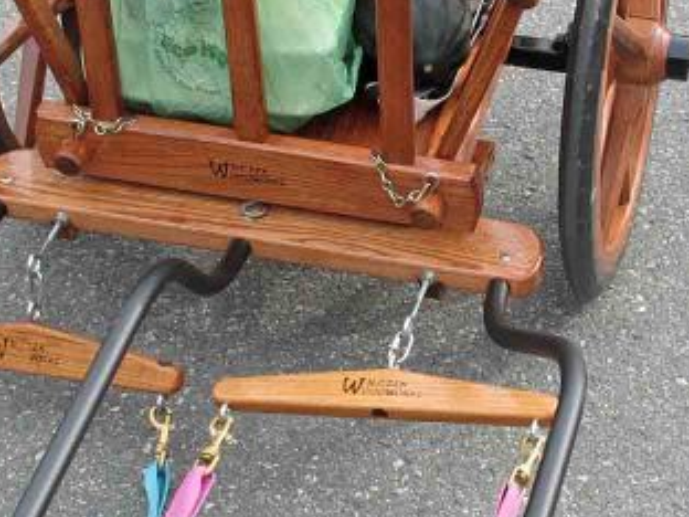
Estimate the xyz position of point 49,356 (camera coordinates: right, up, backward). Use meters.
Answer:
(-0.41, -0.14, -2.08)

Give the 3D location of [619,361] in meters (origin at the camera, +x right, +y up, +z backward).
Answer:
(0.44, -0.17, -2.50)

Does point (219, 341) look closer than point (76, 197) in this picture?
No

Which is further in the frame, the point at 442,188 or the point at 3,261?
the point at 3,261

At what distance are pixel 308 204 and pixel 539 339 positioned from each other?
37 centimetres

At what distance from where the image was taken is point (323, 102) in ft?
6.73

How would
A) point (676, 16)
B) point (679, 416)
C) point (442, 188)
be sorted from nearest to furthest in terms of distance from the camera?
point (442, 188) < point (679, 416) < point (676, 16)

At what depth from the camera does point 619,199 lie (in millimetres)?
2563

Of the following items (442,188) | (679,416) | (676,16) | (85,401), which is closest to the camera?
(85,401)

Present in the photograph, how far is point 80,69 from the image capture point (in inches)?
82.9

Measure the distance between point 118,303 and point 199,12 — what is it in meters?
0.73

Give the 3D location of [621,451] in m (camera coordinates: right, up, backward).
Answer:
(0.42, -0.29, -2.36)

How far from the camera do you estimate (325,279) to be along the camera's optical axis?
2.59 meters

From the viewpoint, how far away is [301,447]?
7.67 ft

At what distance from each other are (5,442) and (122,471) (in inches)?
7.8

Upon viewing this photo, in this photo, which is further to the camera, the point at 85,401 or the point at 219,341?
the point at 219,341

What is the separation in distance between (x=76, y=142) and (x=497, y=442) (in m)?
0.81

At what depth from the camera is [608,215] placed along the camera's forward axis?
2.48m

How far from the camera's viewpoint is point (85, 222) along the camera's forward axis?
2.10 m

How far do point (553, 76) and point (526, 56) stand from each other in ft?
2.23

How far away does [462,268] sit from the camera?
6.69 feet

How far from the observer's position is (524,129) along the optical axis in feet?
9.54

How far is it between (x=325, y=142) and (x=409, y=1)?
0.31m
